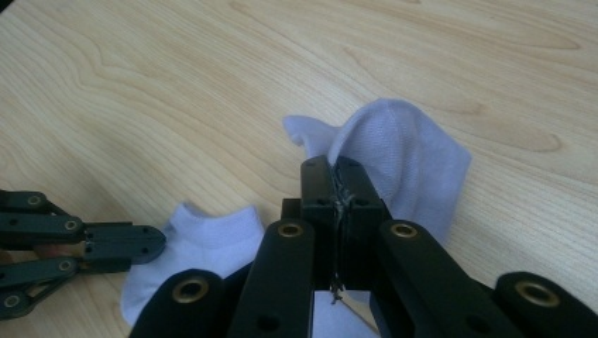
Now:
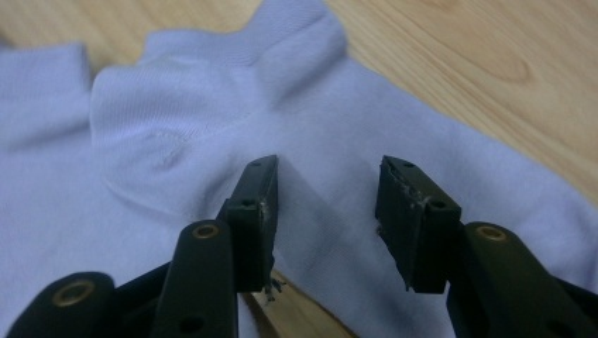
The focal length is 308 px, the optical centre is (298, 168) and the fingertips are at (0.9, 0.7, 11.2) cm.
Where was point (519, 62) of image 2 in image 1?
[549, 136]
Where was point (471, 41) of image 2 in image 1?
[505, 130]
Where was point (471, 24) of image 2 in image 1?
[500, 118]
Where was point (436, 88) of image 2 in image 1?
[490, 170]
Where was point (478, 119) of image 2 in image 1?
[532, 185]
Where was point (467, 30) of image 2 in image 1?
[498, 123]
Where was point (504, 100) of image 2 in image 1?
[548, 167]
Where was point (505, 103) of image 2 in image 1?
[550, 168]
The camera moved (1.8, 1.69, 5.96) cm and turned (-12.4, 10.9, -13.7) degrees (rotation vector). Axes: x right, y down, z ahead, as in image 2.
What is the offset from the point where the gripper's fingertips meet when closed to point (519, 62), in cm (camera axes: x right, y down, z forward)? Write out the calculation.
In image 1: (549, 136)
Lens distortion: small
Corrected for the turn = (549, 136) rotated by (12.4, -10.9, 13.7) degrees = (476, 124)
Parallax in y = 124 - 62 = 62 px
Pixels from centre = 124 - 168 = -44 px
Depth = (focal length × move down - pixels from centre × move ahead) / parallax = (308 × 1.69 - (-44) × 5.96) / 62 = (520.52 - (-262.24)) / 62 = 782.76 / 62 = 12.6 cm
Right of the camera ≈ 9.2 cm
Down from the camera ≈ -4.4 cm
From the fingertips = (right, down, depth) - fingertips = (9.2, -4.4, 12.6) - (0.9, 0.7, 11.2) = (8.3, -5.1, 1.4) cm
Would closing now pinch that exact spot? no
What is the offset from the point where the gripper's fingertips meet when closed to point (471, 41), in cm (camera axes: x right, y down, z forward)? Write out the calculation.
In image 1: (505, 130)
Lens distortion: small
Corrected for the turn = (505, 130) rotated by (12.4, -10.9, 13.7) degrees = (444, 109)
Parallax in y = 109 - 41 = 68 px
Pixels from centre = 109 - 168 = -59 px
Depth = (focal length × move down - pixels from centre × move ahead) / parallax = (308 × 1.69 - (-59) × 5.96) / 68 = (520.52 - (-351.64)) / 68 = 872.16 / 68 = 12.8 cm
Right of the camera ≈ 7.3 cm
Down from the camera ≈ -5.4 cm
From the fingertips = (right, down, depth) - fingertips = (7.3, -5.4, 12.8) - (0.9, 0.7, 11.2) = (6.4, -6.1, 1.6) cm
Would closing now pinch that exact spot? no
